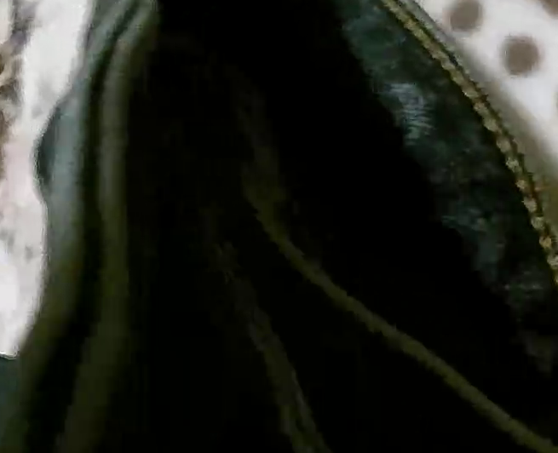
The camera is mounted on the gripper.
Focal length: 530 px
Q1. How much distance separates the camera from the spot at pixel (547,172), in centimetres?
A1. 8.9 centimetres

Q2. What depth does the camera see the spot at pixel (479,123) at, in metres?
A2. 0.090 metres

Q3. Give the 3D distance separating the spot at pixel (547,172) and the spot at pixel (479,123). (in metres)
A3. 0.016 metres

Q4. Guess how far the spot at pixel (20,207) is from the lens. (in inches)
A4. 12.0 inches

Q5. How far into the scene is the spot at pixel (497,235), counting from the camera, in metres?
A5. 0.092 metres

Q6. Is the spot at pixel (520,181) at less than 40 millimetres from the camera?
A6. no

